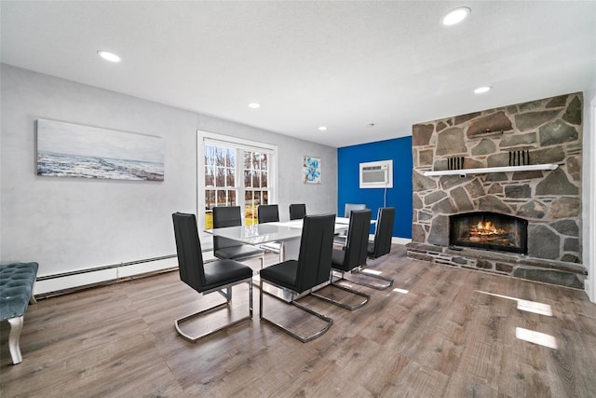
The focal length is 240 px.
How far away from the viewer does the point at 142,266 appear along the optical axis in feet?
10.9

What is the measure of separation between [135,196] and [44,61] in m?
1.64

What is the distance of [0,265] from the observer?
2398mm

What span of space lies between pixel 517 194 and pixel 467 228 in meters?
0.87

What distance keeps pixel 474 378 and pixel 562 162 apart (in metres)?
3.39

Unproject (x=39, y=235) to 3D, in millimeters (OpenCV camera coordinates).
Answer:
(-2835, 398, 2668)

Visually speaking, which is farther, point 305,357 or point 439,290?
point 439,290

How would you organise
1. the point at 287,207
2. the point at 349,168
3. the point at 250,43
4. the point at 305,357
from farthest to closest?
the point at 349,168 > the point at 287,207 > the point at 250,43 > the point at 305,357

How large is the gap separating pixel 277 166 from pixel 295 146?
77cm

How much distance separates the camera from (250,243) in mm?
2025

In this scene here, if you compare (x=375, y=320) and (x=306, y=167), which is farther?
(x=306, y=167)

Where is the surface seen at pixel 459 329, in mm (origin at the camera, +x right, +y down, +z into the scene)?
(1394, 1125, 2098)

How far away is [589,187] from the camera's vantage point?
284 centimetres

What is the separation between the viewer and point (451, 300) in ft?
8.75

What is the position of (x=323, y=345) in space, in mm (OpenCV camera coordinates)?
(198, 1132, 1883)

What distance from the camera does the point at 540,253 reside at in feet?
11.2

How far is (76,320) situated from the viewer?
225 centimetres

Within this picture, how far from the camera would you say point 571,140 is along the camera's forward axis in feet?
10.5

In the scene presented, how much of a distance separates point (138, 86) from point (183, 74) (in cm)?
77

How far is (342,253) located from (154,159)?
9.50 ft

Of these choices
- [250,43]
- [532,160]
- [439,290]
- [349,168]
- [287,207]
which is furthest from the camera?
[349,168]

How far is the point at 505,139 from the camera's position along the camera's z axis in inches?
145

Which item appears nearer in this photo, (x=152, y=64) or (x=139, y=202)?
(x=152, y=64)
